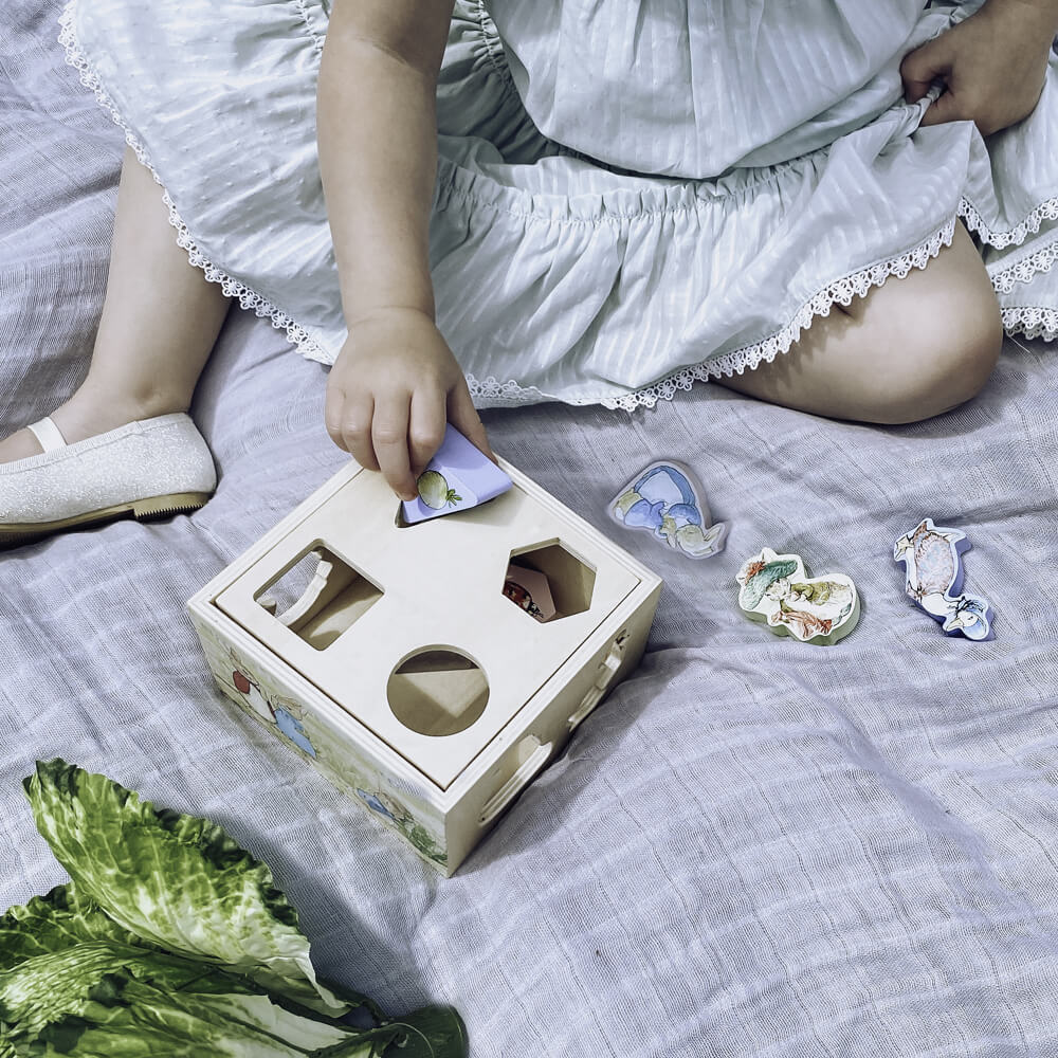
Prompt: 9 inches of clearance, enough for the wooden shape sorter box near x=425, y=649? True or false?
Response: true

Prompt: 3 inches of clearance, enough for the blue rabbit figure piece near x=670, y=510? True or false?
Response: true

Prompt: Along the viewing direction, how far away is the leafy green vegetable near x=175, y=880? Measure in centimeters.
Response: 57.7 centimeters

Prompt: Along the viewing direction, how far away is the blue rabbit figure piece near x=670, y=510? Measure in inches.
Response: 29.8 inches

